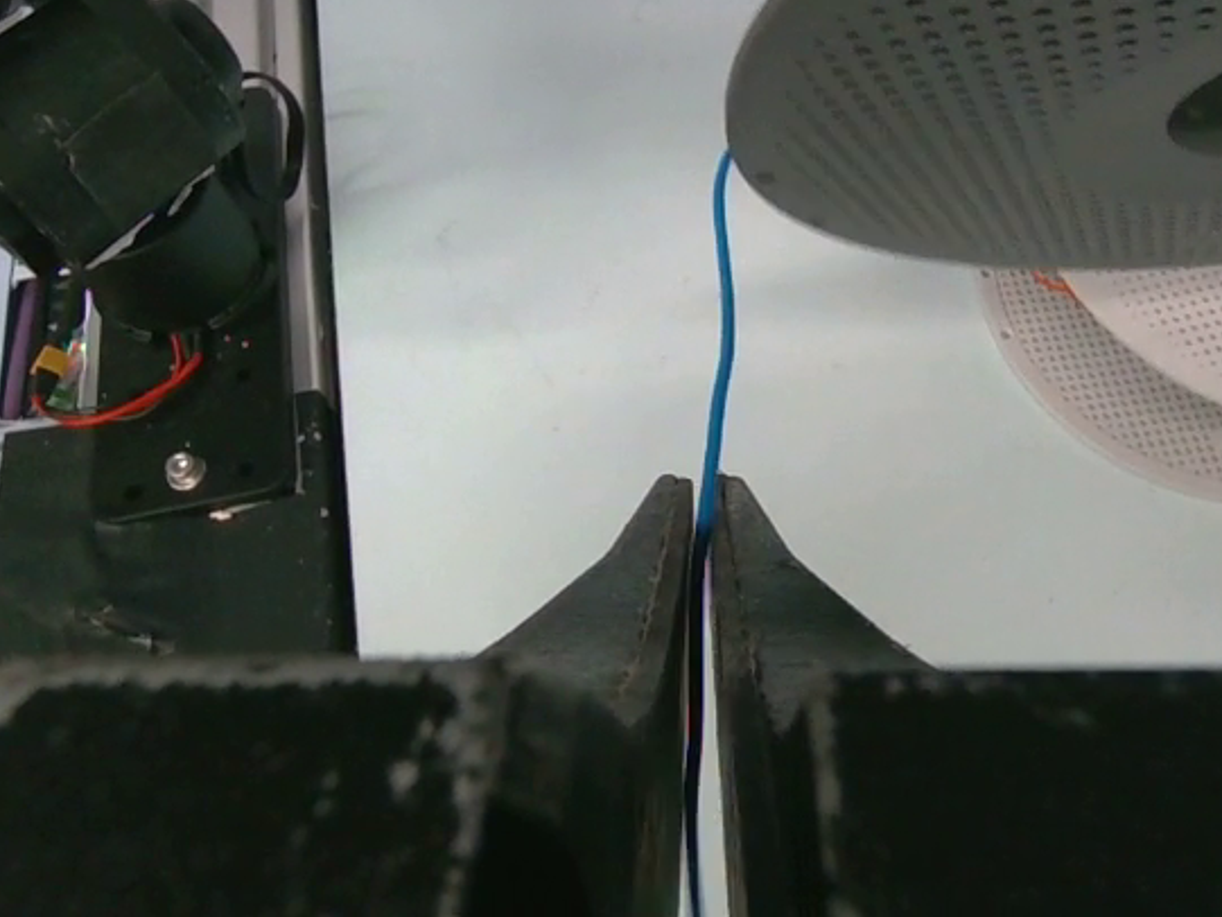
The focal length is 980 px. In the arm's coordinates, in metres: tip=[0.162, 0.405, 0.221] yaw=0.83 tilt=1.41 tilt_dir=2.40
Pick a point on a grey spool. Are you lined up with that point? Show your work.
Grey spool: pixel (992, 118)
Going straight down, the gripper lands at: (690, 739)
Offset right in the image ≈ 0.046 m
Offset up in the image ≈ 0.056 m
Image right, in the arm's axes = (cos(yaw), sin(yaw)) = (cos(0.83), sin(0.83)) = (0.675, 0.738)
Image up, in the arm's axes = (-sin(yaw), cos(yaw)) = (-0.738, 0.675)
Move = offset right × image right + offset up × image up = 0.046 × (0.675, 0.738) + 0.056 × (-0.738, 0.675) = (-0.010, 0.072) m
Goal = tip + move = (0.162, 0.405) + (-0.010, 0.072) = (0.152, 0.477) m
Length of the move = √((-0.010)² + 0.072²) = 0.073 m
Lined up (within 0.02 m)? 0.073 ≥ 0.02, so no
